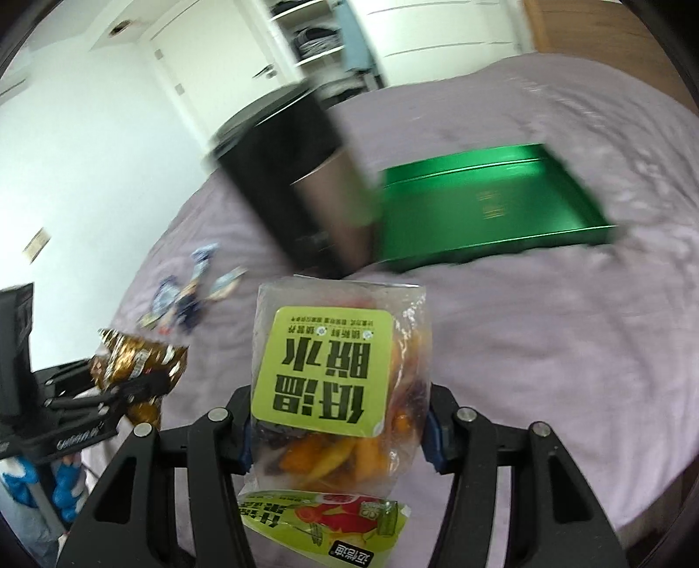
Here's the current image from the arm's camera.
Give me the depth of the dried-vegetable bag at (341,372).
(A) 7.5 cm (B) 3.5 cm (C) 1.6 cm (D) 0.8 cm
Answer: (A)
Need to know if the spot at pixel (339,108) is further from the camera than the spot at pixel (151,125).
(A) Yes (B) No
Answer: (B)
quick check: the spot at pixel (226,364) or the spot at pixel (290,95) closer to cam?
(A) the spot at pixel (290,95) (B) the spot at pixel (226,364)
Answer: (A)
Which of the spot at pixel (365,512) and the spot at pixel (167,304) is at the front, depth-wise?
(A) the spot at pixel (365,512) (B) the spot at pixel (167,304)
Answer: (A)
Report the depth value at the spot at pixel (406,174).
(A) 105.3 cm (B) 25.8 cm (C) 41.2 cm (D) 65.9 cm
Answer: (C)
